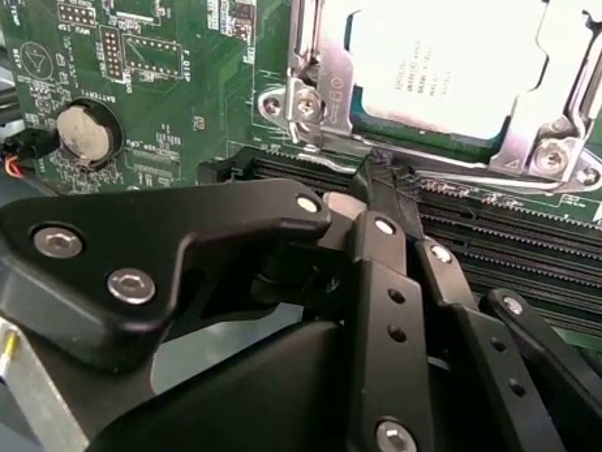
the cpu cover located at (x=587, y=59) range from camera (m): 0.119
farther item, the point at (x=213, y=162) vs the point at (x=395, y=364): point at (x=213, y=162)
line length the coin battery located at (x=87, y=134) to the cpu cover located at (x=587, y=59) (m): 0.154
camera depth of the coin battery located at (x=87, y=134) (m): 0.181
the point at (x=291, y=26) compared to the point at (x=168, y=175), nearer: point at (x=291, y=26)
